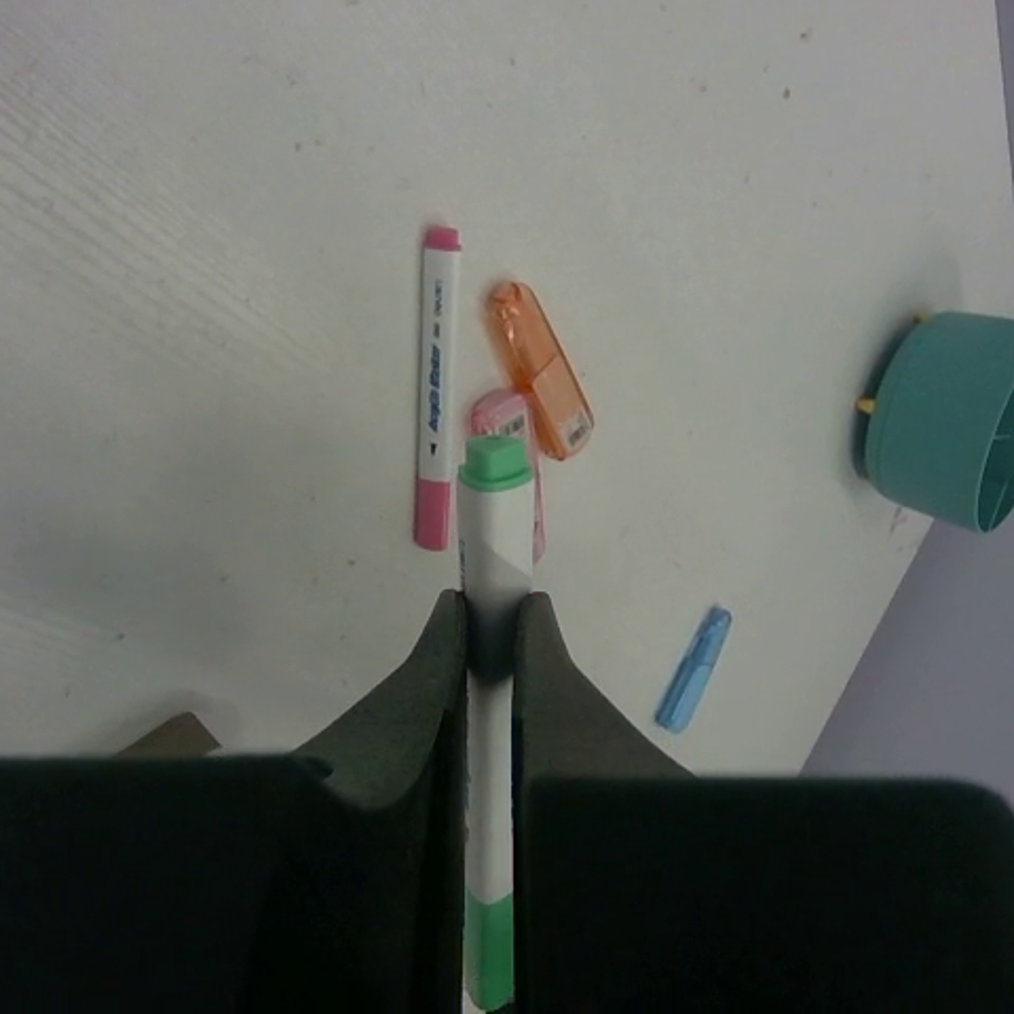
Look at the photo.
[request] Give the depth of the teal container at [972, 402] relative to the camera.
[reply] Somewhere near 52.6 centimeters.
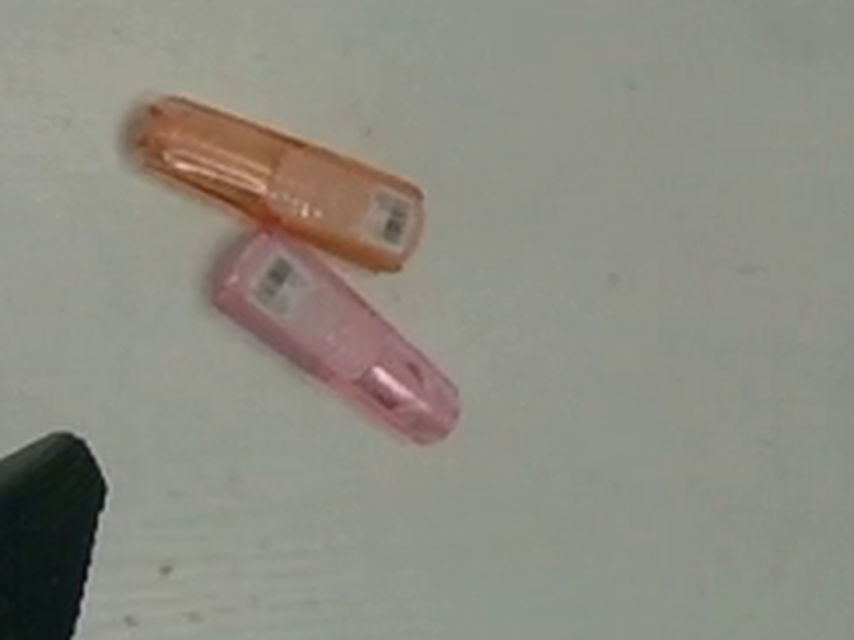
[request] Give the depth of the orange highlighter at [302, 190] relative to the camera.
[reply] Somewhere near 37.1 centimeters.
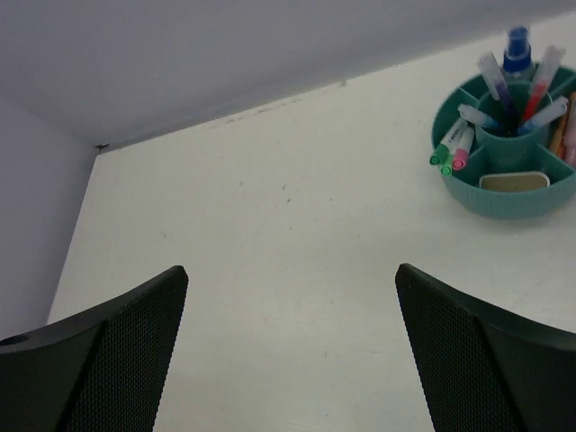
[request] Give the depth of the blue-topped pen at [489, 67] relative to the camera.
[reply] Somewhere near 31.5 centimeters.
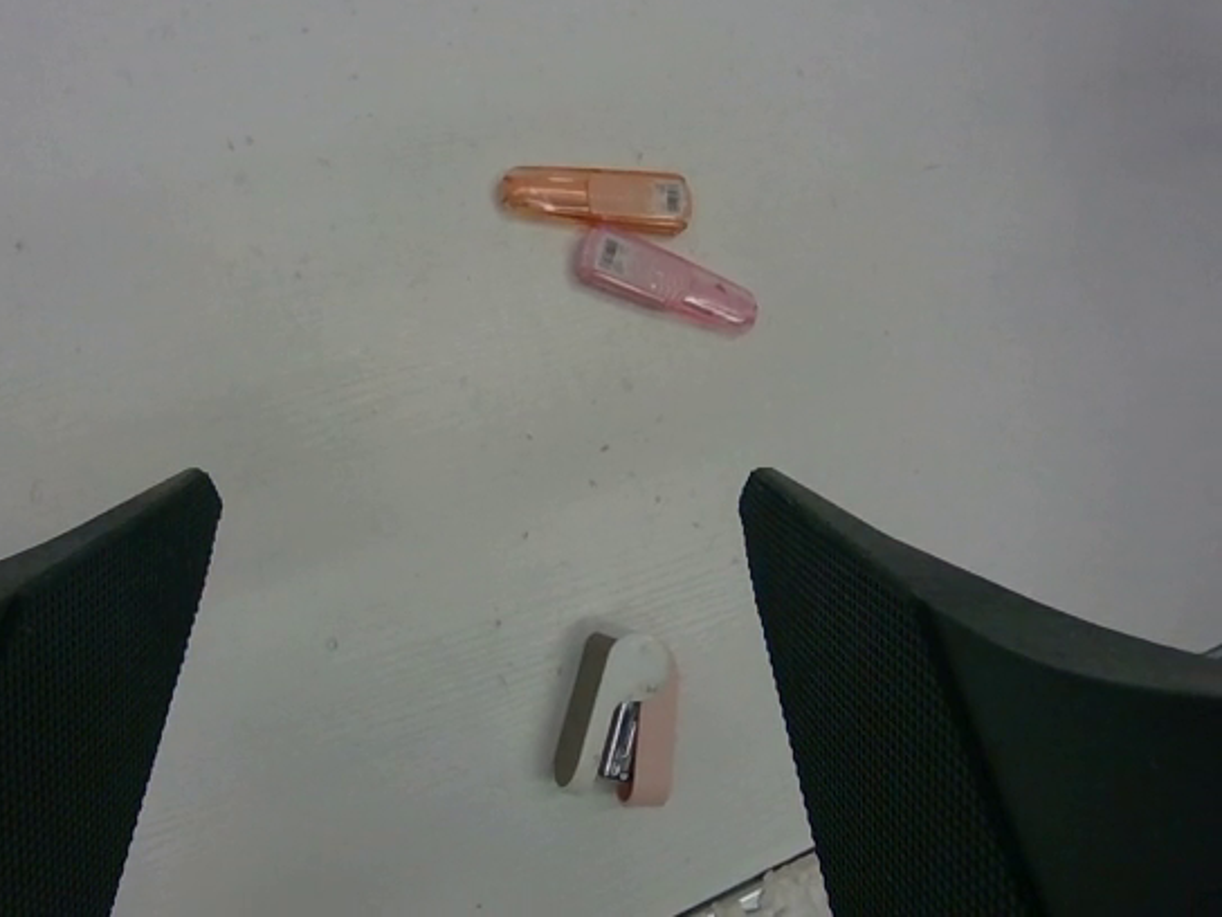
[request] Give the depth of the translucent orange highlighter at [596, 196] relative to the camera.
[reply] Somewhere near 37.5 centimeters.
